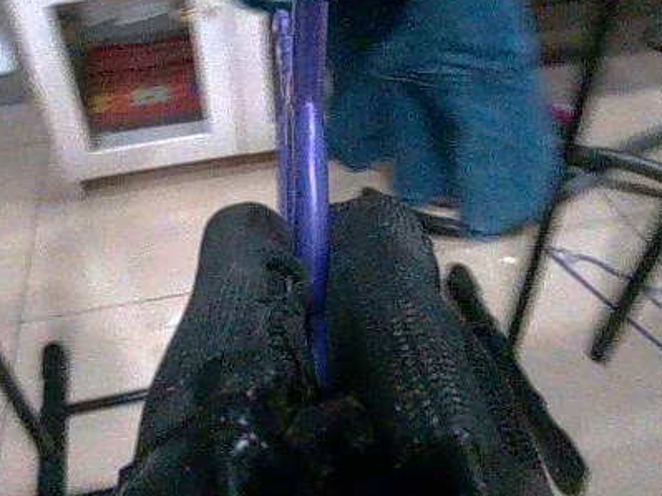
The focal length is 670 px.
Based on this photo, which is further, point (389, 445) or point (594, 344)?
point (594, 344)

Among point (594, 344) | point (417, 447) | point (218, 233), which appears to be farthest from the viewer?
point (594, 344)

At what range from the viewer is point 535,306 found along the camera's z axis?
3.342 ft

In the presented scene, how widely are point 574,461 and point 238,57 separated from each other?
77.3 cm

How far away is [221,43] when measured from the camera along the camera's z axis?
1.088 metres

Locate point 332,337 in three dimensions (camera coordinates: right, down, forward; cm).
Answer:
(0.0, 0.9, 7.0)

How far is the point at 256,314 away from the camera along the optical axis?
2.79 inches

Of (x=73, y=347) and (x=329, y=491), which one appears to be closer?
(x=329, y=491)

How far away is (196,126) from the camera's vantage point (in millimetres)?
1216

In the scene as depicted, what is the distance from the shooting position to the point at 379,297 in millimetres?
71

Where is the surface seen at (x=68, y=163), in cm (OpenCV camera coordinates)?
(-47.6, -15.2, 117.0)

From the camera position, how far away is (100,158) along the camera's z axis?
1.181m

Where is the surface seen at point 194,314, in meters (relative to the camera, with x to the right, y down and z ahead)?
(-0.014, 0.007, 0.071)

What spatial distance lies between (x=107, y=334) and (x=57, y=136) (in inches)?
15.01

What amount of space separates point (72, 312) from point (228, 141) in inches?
16.48

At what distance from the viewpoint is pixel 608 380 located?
93.6cm

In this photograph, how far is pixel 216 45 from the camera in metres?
1.088

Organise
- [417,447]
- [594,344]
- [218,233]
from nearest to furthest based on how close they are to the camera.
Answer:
[417,447]
[218,233]
[594,344]

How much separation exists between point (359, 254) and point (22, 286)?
1.103 meters

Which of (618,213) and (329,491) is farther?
(618,213)

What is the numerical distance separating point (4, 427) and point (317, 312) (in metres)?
0.959

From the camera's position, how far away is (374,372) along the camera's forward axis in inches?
2.52
